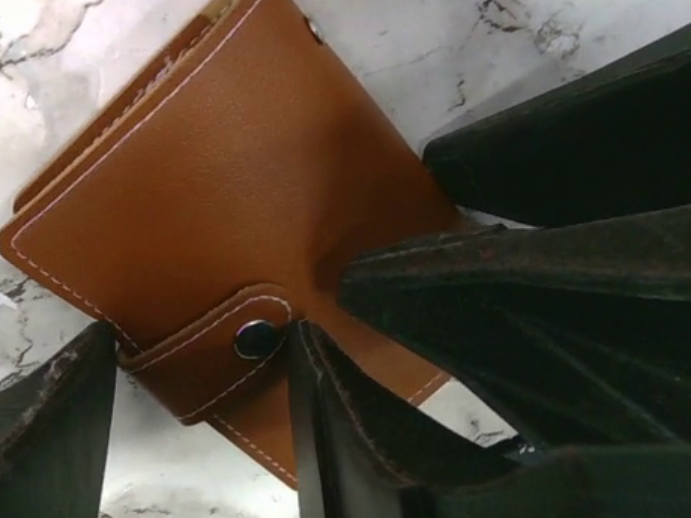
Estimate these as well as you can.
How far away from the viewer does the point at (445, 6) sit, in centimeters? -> 15.1 cm
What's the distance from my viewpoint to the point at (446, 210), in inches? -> 6.3 in
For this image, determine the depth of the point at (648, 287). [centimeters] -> 9.0 cm
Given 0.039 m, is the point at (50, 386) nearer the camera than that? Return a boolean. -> false
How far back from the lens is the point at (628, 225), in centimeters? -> 9.7 cm
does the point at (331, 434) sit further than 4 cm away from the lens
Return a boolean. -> true
